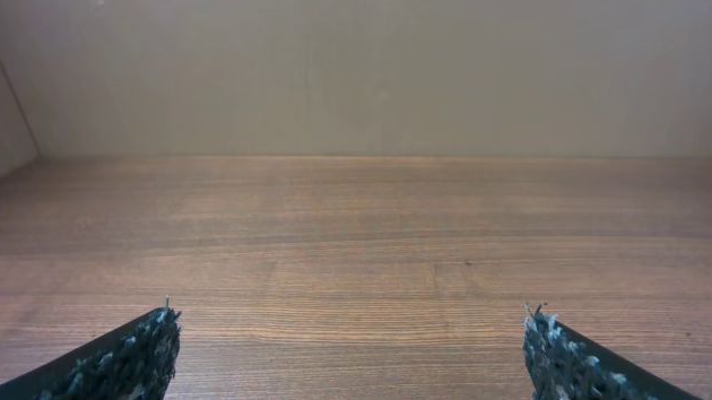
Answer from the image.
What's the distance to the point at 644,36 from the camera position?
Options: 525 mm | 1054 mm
525 mm
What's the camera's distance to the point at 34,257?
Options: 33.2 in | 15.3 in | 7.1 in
15.3 in
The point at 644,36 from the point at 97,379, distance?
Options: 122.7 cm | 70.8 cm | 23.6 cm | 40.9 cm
70.8 cm
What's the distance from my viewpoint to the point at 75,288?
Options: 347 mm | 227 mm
347 mm
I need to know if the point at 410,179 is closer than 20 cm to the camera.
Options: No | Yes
No
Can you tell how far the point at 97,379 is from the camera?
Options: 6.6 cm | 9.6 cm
6.6 cm
